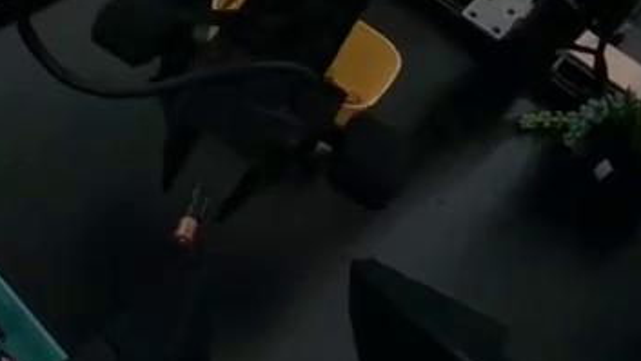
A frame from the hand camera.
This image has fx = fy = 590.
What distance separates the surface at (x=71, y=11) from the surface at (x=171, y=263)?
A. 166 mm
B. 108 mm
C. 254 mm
C. 254 mm
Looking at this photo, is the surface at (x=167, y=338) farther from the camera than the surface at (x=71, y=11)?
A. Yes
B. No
B. No
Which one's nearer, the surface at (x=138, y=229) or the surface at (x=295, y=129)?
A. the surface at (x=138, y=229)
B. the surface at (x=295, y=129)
B. the surface at (x=295, y=129)
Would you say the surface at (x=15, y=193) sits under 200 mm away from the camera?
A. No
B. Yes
A. No
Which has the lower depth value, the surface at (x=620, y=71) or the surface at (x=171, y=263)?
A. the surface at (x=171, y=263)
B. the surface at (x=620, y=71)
A. the surface at (x=171, y=263)
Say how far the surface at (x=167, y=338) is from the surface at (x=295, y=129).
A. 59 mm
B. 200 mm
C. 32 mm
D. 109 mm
B. 200 mm
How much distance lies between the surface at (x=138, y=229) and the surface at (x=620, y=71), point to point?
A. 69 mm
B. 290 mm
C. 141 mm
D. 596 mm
D. 596 mm
